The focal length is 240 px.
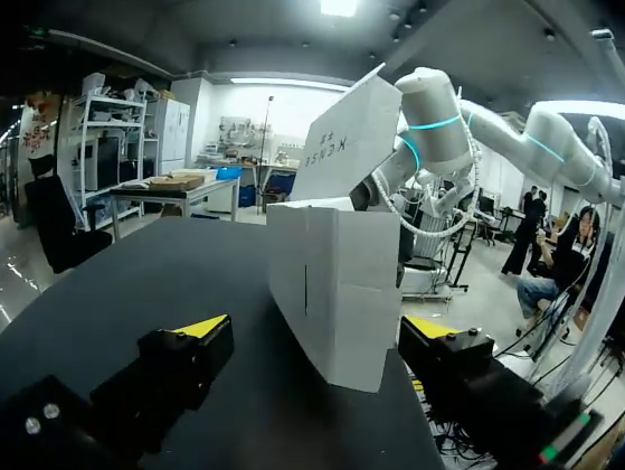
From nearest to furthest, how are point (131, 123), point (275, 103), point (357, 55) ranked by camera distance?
1. point (131, 123)
2. point (357, 55)
3. point (275, 103)

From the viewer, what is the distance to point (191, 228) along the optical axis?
678mm

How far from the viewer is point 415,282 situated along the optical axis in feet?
5.434

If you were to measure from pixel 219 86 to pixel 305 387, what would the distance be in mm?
5433

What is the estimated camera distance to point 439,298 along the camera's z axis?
1.718m

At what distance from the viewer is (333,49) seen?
344.0 centimetres

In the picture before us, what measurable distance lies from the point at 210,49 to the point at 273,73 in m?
1.482

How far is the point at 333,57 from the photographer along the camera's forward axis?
11.859ft

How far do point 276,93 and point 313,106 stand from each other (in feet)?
2.742

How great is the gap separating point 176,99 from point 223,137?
1.373m

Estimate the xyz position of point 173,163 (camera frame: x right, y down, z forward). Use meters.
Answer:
(-2.397, -1.235, 3.427)

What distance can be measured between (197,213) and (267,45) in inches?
134.38

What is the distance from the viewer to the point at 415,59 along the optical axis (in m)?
3.131

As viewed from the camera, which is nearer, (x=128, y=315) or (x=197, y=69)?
(x=128, y=315)

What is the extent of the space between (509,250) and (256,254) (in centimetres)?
531.3

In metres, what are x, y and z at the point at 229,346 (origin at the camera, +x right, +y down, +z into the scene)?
(-0.045, 0.060, 0.112)

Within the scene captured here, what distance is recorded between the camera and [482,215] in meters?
1.684

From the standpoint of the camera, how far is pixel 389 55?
9.571 feet

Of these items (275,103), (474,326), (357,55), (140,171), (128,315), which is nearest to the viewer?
(128,315)

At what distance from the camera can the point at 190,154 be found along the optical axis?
3.807 meters

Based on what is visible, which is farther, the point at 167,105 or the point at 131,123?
the point at 167,105

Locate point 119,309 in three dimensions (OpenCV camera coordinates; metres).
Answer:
(-0.330, 0.125, 0.284)

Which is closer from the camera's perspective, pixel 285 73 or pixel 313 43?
pixel 313 43
